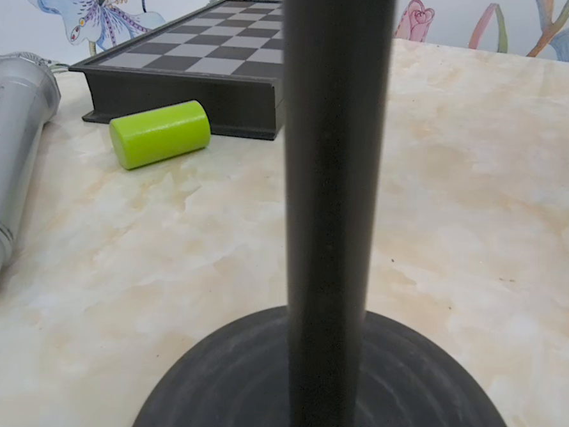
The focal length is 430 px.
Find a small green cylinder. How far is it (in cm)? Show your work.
Location: (153, 135)
Edge pixels: (113, 146), (208, 120)
Apparent size = √((208 − 113)² + (146 − 120)²) = 98 px
Real size ≈ 6.1 cm
Distance = focal length × real size / apparent size = 430 × 6.1 / 98 = 26.8 cm
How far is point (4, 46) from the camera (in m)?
0.432
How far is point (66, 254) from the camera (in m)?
0.209
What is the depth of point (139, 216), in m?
0.236
